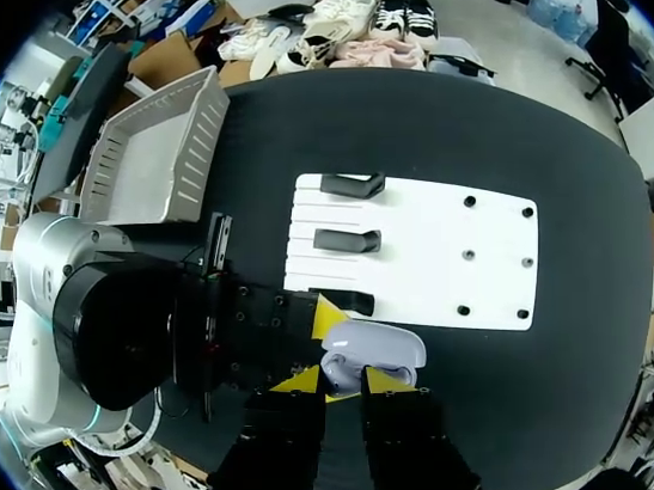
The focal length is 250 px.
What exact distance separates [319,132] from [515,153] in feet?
0.865

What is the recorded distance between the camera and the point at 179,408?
0.309 m

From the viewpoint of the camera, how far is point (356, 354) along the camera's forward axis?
101 millimetres

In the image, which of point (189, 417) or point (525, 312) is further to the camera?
point (189, 417)

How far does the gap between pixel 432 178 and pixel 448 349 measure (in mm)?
199

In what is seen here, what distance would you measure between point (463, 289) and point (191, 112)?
393 mm

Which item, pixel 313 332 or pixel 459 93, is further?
pixel 459 93

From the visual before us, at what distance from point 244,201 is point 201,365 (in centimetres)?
23.9

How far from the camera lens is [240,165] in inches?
12.94

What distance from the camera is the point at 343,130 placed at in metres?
0.302

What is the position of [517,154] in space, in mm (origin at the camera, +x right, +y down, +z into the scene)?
(247, -130, 250)

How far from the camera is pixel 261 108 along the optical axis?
338 mm

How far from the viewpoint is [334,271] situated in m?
0.273

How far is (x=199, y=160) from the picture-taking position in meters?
0.310

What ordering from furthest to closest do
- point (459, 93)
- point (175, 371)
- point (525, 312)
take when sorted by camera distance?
point (459, 93)
point (525, 312)
point (175, 371)

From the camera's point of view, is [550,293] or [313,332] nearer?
[313,332]

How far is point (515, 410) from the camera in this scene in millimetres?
207

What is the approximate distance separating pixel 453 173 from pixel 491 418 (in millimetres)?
319

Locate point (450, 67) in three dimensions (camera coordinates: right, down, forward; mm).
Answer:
(517, -813, 817)

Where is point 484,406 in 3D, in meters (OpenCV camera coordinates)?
(0.196, 0.198, 0.220)

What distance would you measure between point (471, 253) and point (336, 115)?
242 millimetres

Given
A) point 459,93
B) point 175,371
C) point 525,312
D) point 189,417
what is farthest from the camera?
point 189,417

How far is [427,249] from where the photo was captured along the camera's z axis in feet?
0.836
